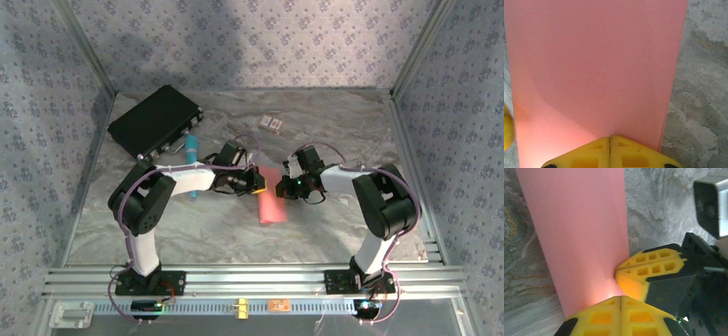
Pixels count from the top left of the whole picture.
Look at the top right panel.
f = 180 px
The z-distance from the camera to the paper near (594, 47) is 0.091 m.
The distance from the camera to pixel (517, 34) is 0.138 m.
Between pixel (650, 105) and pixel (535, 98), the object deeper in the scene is pixel (535, 98).
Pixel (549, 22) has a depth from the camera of 0.110 m.
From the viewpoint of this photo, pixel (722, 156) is 0.065 m away.
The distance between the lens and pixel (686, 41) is 0.065 m.
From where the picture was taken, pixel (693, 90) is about 0.067 m away.
